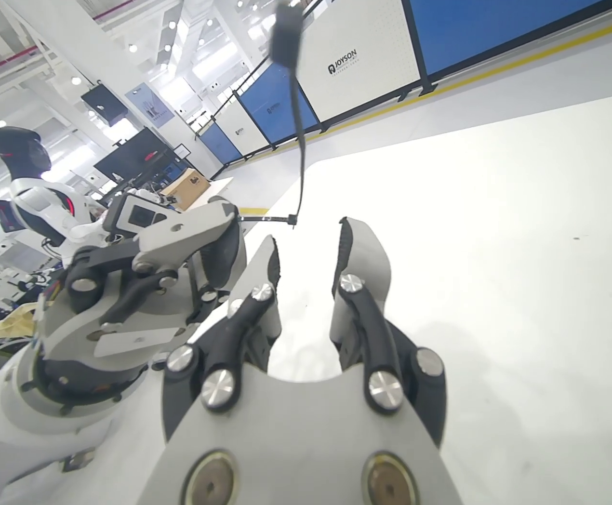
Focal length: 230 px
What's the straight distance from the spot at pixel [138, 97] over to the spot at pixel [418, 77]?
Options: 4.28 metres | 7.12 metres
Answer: 4.28 metres
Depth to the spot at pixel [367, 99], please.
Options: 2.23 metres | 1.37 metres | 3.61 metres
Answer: 2.23 metres
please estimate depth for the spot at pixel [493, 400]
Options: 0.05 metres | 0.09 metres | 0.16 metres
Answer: 0.16 metres
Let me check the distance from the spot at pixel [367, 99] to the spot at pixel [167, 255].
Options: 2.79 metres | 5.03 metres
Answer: 2.79 metres
